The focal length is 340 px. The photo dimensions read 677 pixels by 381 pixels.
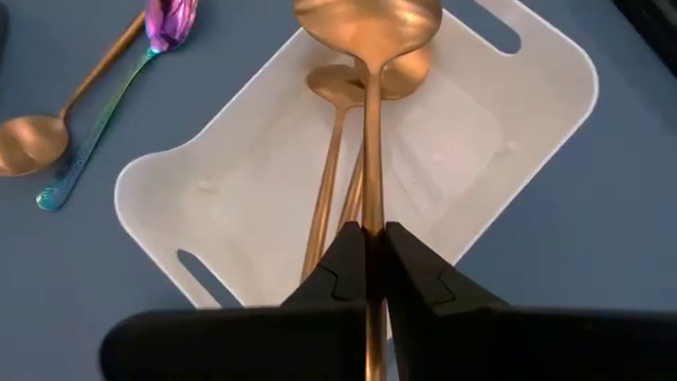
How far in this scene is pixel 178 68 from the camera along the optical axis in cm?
24.9

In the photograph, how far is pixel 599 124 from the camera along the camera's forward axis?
8.62 inches

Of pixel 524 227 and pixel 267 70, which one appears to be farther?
pixel 524 227

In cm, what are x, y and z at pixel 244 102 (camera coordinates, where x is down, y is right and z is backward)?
(-5.0, -5.2, -19.2)

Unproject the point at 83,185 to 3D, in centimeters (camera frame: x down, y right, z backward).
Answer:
(-0.4, -18.4, -24.4)

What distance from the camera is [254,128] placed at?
21.4 cm

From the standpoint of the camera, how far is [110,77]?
253mm

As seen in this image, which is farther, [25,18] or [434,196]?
[25,18]

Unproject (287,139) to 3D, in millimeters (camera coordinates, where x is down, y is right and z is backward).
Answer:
(-35, -34, -229)

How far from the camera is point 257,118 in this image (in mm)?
209

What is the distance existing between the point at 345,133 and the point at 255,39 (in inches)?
3.89

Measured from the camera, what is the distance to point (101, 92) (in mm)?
252

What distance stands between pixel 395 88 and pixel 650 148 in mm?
166

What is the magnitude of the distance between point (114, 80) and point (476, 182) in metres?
0.268

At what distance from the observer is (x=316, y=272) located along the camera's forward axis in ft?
0.243

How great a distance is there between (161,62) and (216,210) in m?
0.120

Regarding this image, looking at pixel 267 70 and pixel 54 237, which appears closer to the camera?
pixel 267 70

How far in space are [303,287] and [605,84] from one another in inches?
10.05

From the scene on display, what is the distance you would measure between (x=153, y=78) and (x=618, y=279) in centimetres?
33.7

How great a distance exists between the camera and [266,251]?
0.224 m

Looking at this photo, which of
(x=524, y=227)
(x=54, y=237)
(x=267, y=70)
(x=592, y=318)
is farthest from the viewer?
(x=54, y=237)

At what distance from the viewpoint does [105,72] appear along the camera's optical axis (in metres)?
0.254

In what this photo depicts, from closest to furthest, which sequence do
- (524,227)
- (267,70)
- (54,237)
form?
(267,70), (524,227), (54,237)
